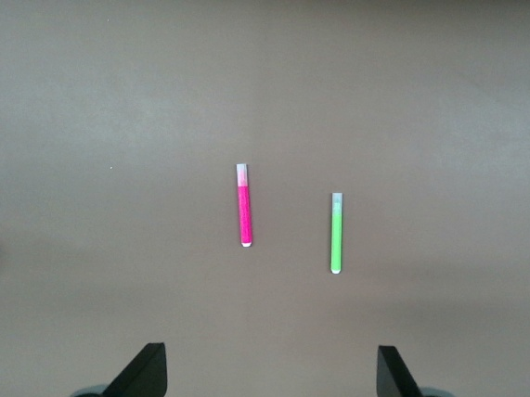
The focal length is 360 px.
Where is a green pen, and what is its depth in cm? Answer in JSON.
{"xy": [337, 197], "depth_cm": 57.9}
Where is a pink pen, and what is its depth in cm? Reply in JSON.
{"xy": [242, 167], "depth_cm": 57.0}
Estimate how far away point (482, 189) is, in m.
0.585
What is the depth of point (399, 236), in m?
0.594
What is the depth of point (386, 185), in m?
0.582
